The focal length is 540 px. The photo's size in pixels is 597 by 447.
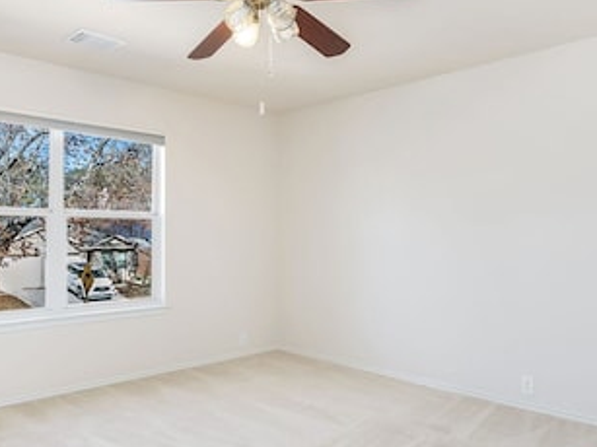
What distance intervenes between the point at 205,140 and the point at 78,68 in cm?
136

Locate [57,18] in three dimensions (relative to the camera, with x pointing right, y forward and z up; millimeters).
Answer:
(-1468, 3140, 1242)

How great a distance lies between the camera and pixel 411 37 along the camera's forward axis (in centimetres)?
368

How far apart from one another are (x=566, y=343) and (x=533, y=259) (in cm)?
61

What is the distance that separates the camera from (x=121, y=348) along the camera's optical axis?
4396 millimetres

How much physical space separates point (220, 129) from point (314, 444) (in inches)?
123

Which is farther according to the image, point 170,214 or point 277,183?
point 277,183

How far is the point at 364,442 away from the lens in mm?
3311

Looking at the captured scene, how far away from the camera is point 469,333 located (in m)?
4.38

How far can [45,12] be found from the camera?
3056 mm

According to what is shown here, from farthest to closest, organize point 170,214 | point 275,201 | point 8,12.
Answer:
point 275,201
point 170,214
point 8,12

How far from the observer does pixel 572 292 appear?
3.91 m

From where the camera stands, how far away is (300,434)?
3385 millimetres

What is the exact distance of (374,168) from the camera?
5.02m

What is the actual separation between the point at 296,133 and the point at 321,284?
1.60 m

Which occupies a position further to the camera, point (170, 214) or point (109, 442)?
point (170, 214)

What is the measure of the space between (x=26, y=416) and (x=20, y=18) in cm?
259

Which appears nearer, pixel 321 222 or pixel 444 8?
pixel 444 8

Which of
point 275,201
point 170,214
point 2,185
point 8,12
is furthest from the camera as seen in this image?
point 275,201

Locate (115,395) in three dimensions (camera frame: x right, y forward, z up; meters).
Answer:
(-1.42, 3.98, -1.33)

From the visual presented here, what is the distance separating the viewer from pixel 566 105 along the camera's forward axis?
396 centimetres

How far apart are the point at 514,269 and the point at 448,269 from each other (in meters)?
0.51

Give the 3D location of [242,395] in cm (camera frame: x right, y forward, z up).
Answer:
(-45, 411, -134)
